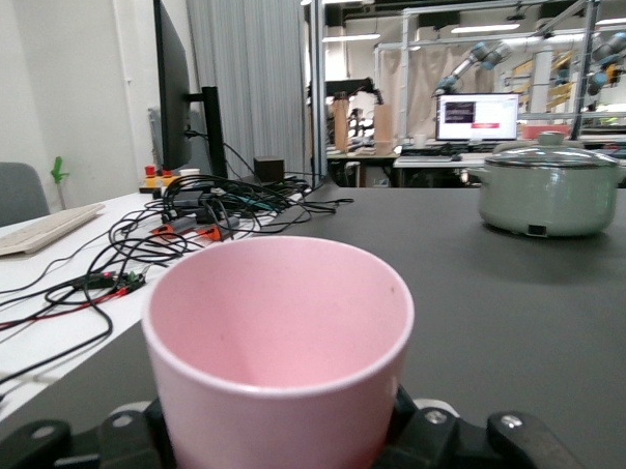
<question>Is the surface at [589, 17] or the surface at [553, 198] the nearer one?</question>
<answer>Comparing how far the surface at [589, 17] and the surface at [553, 198] are from the camera, the nearer is the surface at [553, 198].</answer>
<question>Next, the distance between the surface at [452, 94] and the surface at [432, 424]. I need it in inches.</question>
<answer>The straight-line distance between the surface at [452, 94] and the surface at [432, 424] is 117.2 inches.</answer>
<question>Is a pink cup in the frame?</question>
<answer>yes</answer>
